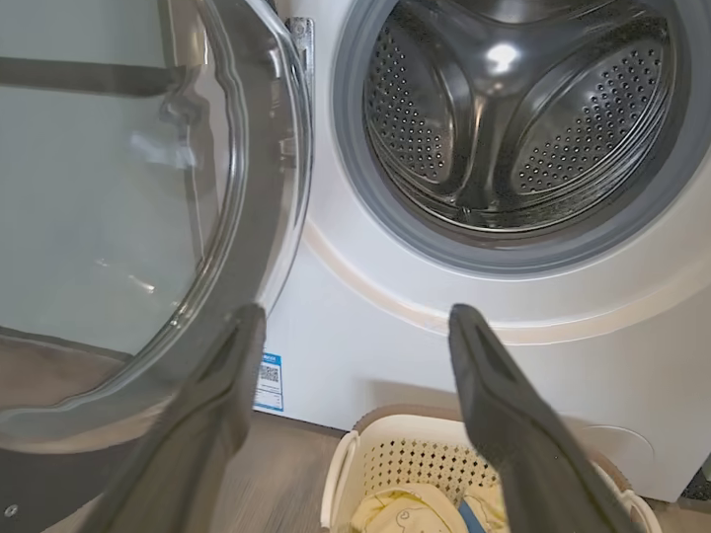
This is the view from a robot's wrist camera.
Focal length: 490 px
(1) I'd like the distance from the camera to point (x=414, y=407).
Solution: 56.6 cm or so.
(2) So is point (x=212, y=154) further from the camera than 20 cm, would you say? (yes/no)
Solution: yes
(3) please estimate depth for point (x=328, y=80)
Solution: The camera is 45.2 cm from point (x=328, y=80).
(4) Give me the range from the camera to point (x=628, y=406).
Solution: 53.8 cm, roughly.
